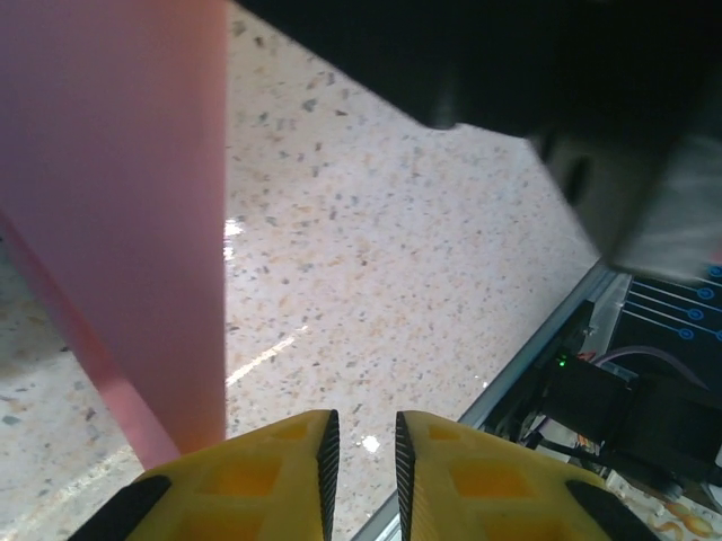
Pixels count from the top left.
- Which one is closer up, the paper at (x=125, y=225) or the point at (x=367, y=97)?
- Of the paper at (x=125, y=225) and the point at (x=367, y=97), nearest the camera position is the paper at (x=125, y=225).
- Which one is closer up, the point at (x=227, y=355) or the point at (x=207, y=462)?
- Of the point at (x=227, y=355) and the point at (x=207, y=462), nearest the camera position is the point at (x=207, y=462).
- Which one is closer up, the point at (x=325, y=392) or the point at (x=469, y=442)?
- Of the point at (x=325, y=392) and the point at (x=469, y=442), nearest the camera position is the point at (x=469, y=442).
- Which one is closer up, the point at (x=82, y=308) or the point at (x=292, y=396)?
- Of the point at (x=82, y=308) and the point at (x=292, y=396), nearest the camera position is the point at (x=82, y=308).
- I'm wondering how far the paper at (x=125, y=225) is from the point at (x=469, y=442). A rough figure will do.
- A string stretched from the point at (x=469, y=442) to the paper at (x=125, y=225) would measure 0.08 m.
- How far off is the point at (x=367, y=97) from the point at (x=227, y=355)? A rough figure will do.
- The Euclidean distance from the point at (x=227, y=355) to the point at (x=367, y=97) measures 0.09 m.
